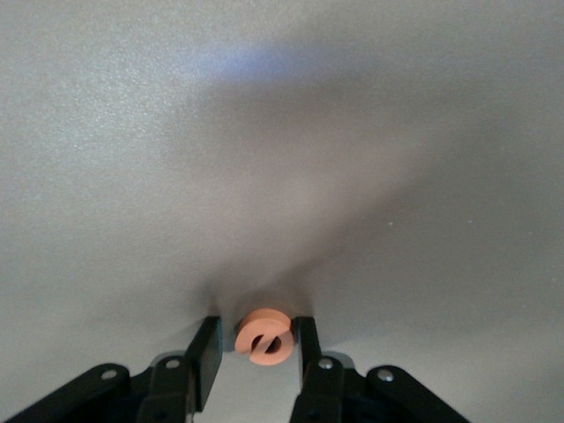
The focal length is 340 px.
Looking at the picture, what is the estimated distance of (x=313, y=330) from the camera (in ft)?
0.47

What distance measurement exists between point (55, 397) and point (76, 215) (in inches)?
2.70

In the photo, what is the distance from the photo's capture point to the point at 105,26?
117mm

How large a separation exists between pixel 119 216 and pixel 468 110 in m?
0.14

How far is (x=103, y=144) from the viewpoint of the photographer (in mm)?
130

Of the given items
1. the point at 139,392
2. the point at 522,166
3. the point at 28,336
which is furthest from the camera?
the point at 28,336

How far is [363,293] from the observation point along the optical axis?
0.498 ft

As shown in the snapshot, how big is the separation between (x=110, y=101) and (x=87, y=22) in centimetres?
2.6

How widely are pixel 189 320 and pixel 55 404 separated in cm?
6.4

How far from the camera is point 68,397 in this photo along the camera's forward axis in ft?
0.32

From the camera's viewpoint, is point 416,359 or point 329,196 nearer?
point 329,196

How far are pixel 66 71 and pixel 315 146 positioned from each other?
9.4cm

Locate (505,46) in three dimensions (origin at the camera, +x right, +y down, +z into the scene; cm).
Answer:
(7.8, -5.9, 12.0)

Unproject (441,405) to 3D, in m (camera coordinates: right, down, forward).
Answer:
(0.044, 0.054, 0.095)

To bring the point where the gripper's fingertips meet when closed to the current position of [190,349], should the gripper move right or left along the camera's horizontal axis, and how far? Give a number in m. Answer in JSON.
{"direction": "left", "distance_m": 0.024}

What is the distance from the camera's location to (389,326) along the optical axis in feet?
0.52

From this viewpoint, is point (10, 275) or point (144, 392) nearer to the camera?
point (144, 392)

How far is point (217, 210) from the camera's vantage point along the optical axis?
139 mm

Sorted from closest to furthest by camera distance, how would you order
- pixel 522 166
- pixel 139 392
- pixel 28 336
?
pixel 139 392 < pixel 522 166 < pixel 28 336

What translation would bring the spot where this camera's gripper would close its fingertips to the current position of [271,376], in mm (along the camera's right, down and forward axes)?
(5, 21, 3)

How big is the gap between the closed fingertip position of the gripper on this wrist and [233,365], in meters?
0.02

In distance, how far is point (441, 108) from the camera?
4.98 inches

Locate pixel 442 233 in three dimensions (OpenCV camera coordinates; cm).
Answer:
(6.7, 0.8, 14.3)

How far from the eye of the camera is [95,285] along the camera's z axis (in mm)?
149

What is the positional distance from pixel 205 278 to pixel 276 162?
0.06m

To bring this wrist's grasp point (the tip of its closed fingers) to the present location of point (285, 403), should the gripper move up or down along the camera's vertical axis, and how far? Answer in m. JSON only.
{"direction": "down", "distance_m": 0.037}
